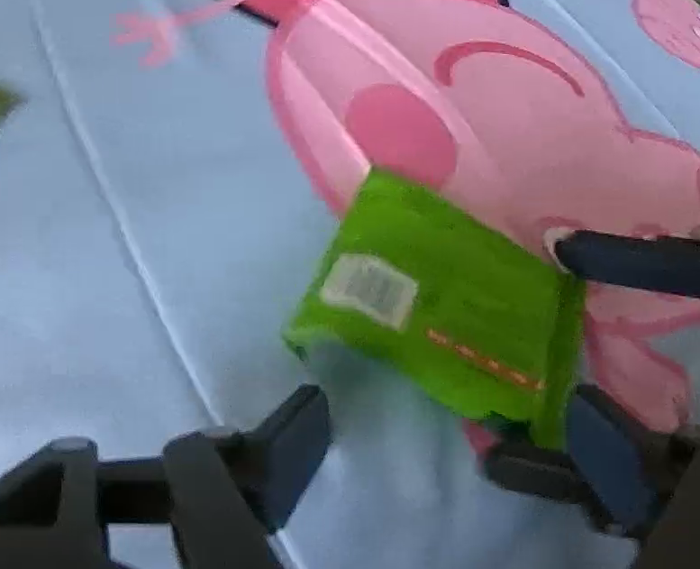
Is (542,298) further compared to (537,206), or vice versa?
(537,206)

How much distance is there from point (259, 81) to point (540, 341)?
12.6 centimetres

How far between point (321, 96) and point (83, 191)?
0.089 m

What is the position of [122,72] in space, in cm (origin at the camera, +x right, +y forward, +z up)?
(-7.6, 20.3, 6.7)

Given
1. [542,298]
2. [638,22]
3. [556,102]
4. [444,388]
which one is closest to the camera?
[444,388]

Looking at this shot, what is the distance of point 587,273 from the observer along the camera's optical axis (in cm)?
19.0

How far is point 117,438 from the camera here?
14.6 centimetres

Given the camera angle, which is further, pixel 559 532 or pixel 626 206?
pixel 626 206

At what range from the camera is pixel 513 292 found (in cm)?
17.6

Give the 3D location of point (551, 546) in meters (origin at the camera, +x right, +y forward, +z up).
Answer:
(0.052, 0.164, -0.071)

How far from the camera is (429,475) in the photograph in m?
0.166

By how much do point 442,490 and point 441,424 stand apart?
0.060 feet

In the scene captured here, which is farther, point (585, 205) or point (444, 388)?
point (585, 205)

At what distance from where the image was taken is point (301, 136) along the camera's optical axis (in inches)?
8.33

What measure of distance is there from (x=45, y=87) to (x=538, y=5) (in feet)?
0.795

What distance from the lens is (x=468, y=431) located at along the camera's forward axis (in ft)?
0.578

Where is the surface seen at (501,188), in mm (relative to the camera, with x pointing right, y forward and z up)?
(52, 228, 34)

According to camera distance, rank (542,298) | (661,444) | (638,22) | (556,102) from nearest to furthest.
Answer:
1. (661,444)
2. (542,298)
3. (556,102)
4. (638,22)

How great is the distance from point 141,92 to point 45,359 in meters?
0.094

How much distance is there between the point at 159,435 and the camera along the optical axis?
0.150m

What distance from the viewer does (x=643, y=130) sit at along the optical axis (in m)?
0.281

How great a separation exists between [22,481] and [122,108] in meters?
0.138

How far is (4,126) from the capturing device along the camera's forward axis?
0.584ft
